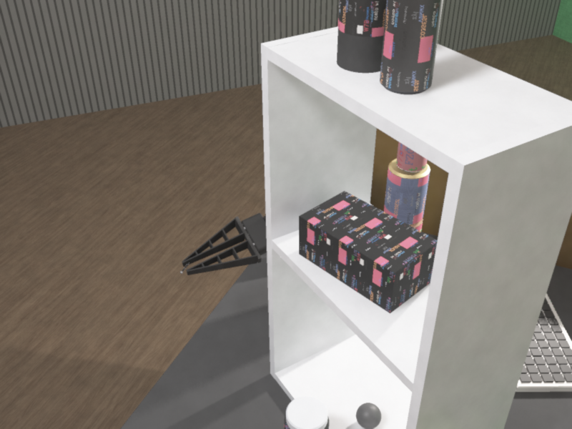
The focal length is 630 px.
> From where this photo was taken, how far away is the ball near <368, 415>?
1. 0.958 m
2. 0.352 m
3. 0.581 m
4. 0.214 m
1. 0.958 m
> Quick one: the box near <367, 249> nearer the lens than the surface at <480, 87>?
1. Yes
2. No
2. No
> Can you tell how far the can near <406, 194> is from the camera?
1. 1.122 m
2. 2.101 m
1. 1.122 m
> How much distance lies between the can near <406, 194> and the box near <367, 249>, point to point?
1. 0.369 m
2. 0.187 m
1. 0.369 m
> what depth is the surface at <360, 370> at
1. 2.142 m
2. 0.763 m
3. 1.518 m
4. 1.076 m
4. 1.076 m
